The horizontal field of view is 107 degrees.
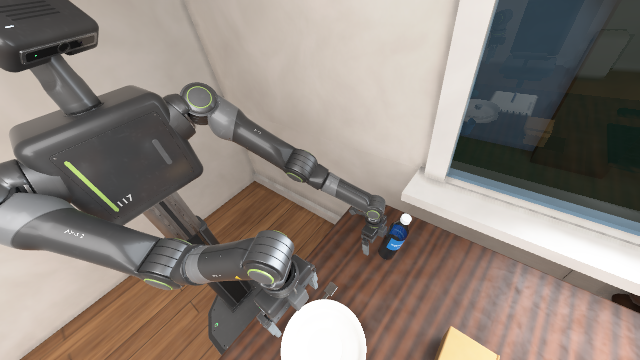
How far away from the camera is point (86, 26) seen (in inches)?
18.47

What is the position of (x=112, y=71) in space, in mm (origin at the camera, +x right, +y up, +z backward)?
(-1297, 678, -1479)

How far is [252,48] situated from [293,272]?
149.9cm

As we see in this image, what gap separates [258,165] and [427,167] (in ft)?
5.946

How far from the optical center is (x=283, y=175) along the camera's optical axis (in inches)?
89.22

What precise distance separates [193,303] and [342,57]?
1.909m

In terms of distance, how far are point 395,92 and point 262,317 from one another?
3.280 feet

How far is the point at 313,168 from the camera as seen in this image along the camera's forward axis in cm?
76.7

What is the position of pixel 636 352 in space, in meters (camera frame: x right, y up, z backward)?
(0.866, -0.472, -0.647)

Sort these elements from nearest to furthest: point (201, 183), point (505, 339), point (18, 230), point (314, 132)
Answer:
point (18, 230), point (505, 339), point (314, 132), point (201, 183)

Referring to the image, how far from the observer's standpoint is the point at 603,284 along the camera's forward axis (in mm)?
973

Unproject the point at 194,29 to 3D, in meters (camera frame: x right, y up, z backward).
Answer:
(-0.924, 1.108, -1.741)

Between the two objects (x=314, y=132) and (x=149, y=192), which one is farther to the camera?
(x=314, y=132)

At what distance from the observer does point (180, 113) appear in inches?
24.61

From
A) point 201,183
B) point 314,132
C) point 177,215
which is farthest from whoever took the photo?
point 201,183

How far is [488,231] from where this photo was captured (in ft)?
3.014

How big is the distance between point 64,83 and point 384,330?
1043 mm

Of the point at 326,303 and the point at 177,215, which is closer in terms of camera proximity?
the point at 326,303

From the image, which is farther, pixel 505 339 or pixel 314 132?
pixel 314 132

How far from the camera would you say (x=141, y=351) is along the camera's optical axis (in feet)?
5.061

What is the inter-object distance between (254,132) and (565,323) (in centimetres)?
110.2

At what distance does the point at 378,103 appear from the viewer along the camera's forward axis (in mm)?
1145

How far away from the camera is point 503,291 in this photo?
31.60 inches
